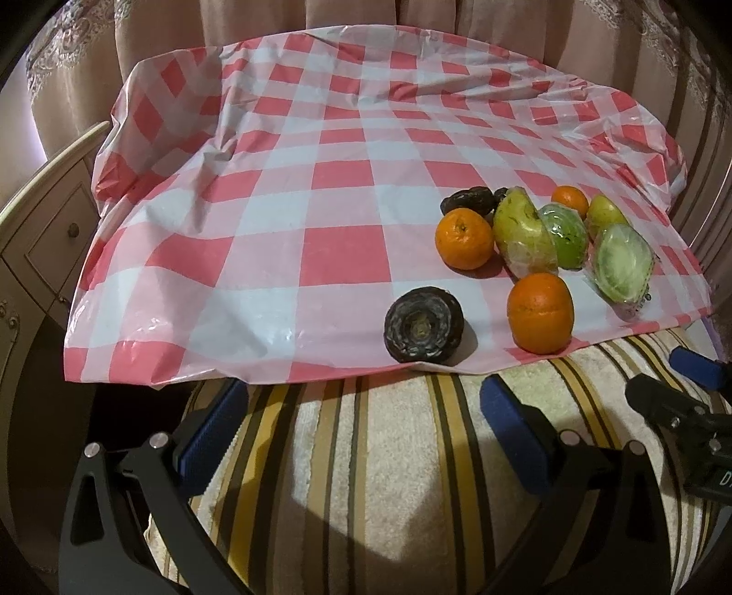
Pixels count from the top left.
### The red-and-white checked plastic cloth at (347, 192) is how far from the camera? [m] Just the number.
0.227

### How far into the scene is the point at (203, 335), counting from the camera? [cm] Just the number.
12.9

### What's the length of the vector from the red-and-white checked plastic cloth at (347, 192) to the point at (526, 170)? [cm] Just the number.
22.8

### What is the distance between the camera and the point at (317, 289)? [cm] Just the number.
16.5

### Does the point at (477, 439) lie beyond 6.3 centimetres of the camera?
Yes

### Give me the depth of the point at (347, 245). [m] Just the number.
0.188

